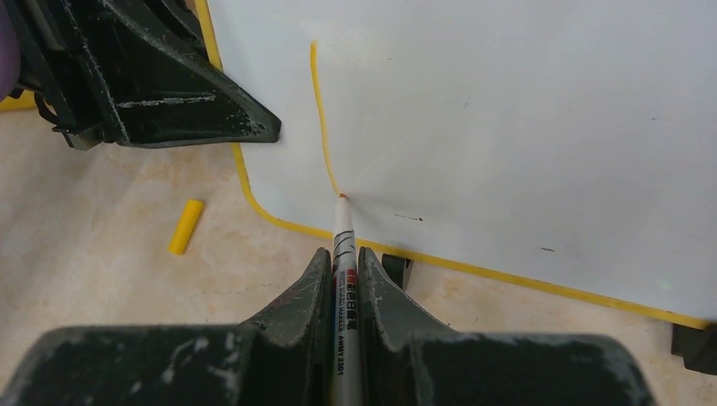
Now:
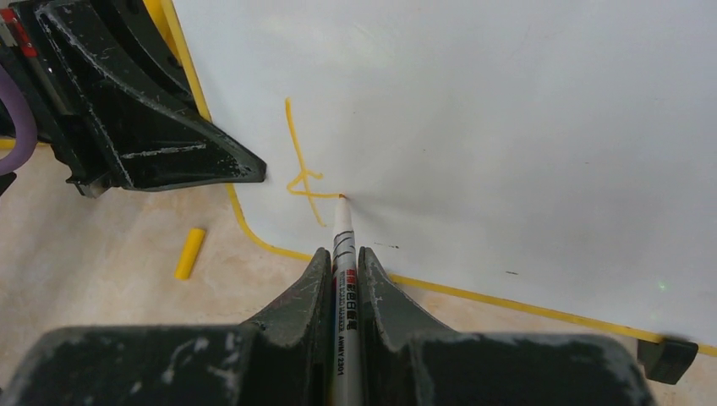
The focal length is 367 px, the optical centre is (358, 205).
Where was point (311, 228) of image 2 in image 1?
[324, 199]
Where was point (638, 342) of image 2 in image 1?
[675, 330]
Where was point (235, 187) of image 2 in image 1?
[243, 149]
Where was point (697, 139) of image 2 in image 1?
out of view
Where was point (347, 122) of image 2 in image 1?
[379, 70]
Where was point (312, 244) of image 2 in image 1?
[322, 218]
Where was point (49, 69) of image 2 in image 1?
out of view
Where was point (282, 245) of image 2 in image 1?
[290, 218]
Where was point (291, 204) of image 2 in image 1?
[305, 169]
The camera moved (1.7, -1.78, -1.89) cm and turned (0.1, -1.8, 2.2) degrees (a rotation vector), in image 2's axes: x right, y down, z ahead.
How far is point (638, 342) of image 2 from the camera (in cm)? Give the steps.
Match in image 1: (675, 330)
Lens distortion: small
Corrected for the turn = (675, 330) rotated by (-0.1, 1.8, -2.2) degrees = (701, 321)
Shift in x = 701 - 638 = 63 px
Pixels from centre = 701 - 358 = 343 px
Depth = (focal length · move right - pixels from centre · move ahead) / shift = (367 · 1.7 - 343 · (-1.89)) / 63 = (623.9 - (-648.27)) / 63 = 1272.17 / 63 = 20.2 cm
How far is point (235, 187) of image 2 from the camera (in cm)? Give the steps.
Match in image 1: (243, 149)
Lens distortion: small
Corrected for the turn = (243, 149) rotated by (-0.1, 1.8, -2.2) degrees = (254, 154)
Shift in y = 154 - 187 = -33 px
Pixels from centre = 154 - 205 = -51 px
Depth = (focal length · move down - pixels from centre · move ahead) / shift = (367 · (-1.78) - (-51) · (-1.89)) / (-33) = (-653.26 - 96.39) / (-33) = -749.65 / (-33) = 22.7 cm
